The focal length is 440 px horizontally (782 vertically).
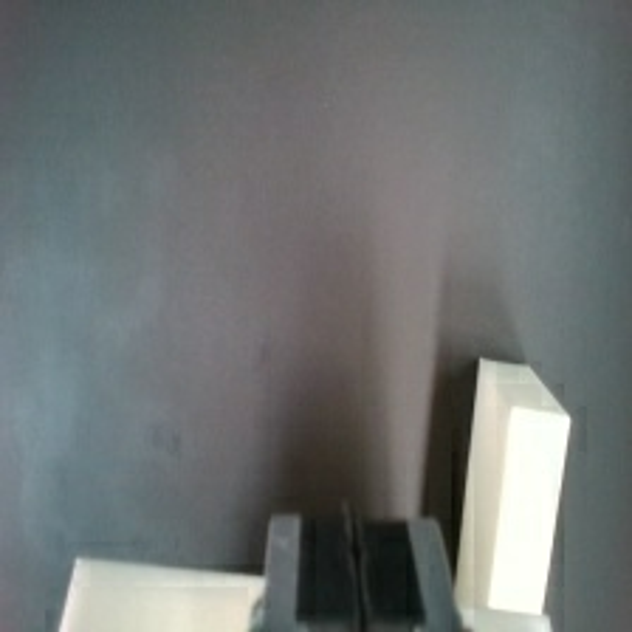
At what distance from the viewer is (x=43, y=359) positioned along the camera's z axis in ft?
0.569

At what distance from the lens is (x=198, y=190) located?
16.6cm

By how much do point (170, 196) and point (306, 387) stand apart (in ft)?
0.218

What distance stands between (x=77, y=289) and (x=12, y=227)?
26 mm

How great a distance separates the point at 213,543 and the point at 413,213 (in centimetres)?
11.2

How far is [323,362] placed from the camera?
0.584 feet

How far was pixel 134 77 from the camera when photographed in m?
0.160

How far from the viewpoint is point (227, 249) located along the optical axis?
0.170 meters

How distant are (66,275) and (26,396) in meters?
0.033

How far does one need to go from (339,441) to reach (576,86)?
0.118 m

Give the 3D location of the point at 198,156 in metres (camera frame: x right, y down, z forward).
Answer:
(-0.045, -0.032, 0.164)

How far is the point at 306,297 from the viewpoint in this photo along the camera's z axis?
0.570ft

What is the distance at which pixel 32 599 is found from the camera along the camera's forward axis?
0.619 ft

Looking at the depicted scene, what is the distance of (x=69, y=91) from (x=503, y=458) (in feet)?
0.556

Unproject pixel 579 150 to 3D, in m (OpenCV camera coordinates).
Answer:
(0.098, -0.034, 0.169)

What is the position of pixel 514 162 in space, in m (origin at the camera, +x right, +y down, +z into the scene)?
(0.073, -0.032, 0.169)

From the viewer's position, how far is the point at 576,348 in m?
0.181

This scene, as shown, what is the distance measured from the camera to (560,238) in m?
0.174
